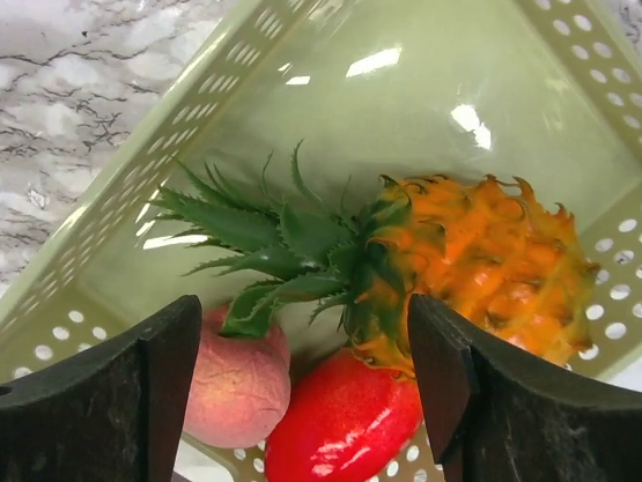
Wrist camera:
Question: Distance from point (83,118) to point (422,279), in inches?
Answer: ~7.3 inches

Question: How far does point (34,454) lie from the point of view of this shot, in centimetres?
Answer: ~6.1 centimetres

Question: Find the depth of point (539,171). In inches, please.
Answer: ~9.6 inches

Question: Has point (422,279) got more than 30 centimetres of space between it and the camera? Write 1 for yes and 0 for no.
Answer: 0

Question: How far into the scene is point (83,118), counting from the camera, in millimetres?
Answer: ~231 millimetres

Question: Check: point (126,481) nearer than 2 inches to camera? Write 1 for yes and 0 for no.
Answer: 0

